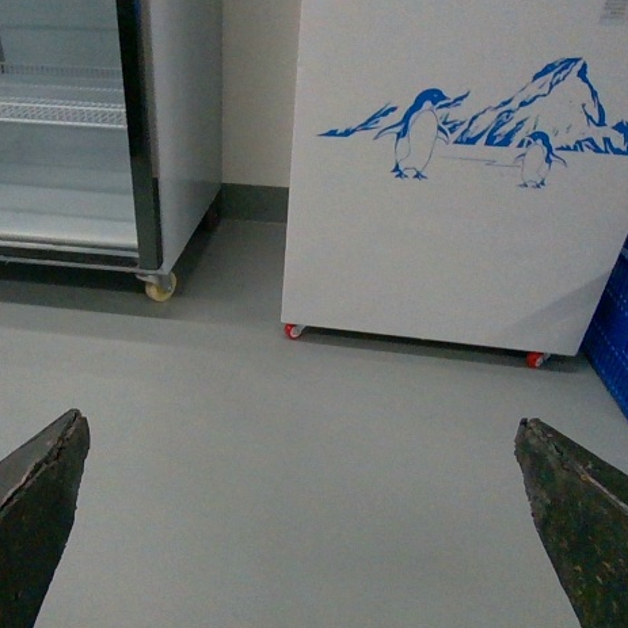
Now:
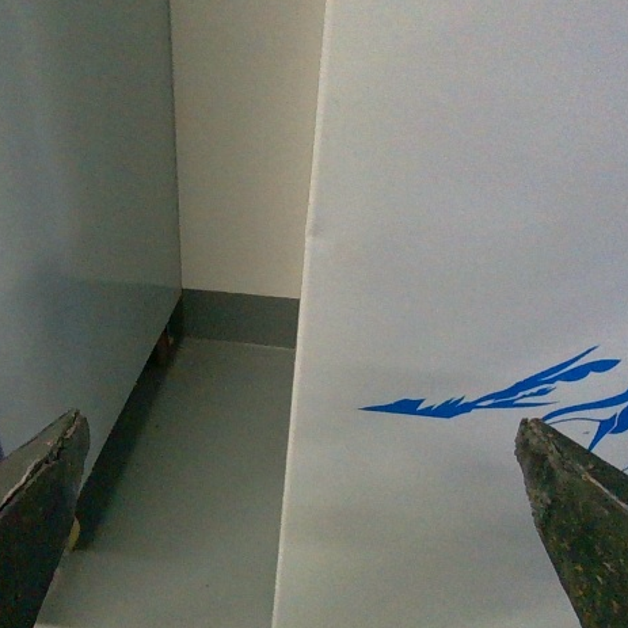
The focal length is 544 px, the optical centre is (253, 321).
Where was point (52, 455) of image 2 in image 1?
on the gripper
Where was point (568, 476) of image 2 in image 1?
on the gripper
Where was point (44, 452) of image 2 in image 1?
on the gripper
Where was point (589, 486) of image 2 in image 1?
on the gripper
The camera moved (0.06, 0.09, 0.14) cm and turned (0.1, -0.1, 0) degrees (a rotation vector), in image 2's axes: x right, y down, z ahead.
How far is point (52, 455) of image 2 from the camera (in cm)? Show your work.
Match in image 1: it moves with the camera, so can't triangulate
Depth ≈ 8.4 cm
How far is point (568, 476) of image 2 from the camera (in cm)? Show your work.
Match in image 1: it moves with the camera, so can't triangulate
Depth ≈ 8.6 cm
